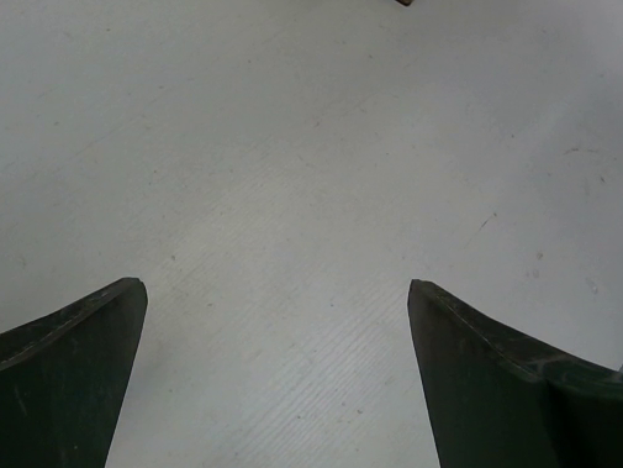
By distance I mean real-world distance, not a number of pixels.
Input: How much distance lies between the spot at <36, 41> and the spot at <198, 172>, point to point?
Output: About 13.9 cm.
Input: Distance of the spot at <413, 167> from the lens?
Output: About 37.3 cm.
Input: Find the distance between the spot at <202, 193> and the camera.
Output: About 32.5 cm.
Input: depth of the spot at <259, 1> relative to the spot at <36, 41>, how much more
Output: About 5.3 cm.
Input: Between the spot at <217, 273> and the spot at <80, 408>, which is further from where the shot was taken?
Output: The spot at <217, 273>.
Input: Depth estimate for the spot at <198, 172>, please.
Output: About 32.7 cm.
